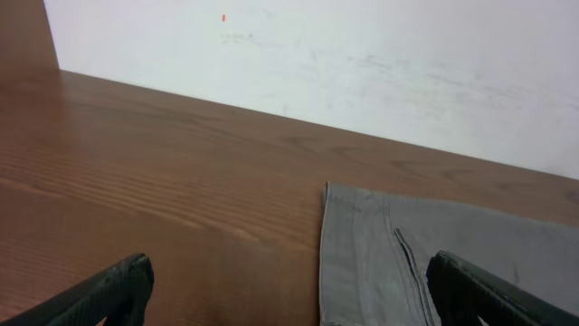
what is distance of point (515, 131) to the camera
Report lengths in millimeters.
around 579 mm
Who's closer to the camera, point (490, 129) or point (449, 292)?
point (449, 292)
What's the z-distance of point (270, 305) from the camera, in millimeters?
around 264 mm
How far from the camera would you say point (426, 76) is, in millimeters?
around 546 mm
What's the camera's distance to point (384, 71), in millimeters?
around 549 mm
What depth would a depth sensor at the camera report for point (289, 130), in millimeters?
around 571 mm
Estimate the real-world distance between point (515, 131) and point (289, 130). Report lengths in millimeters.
around 449 mm
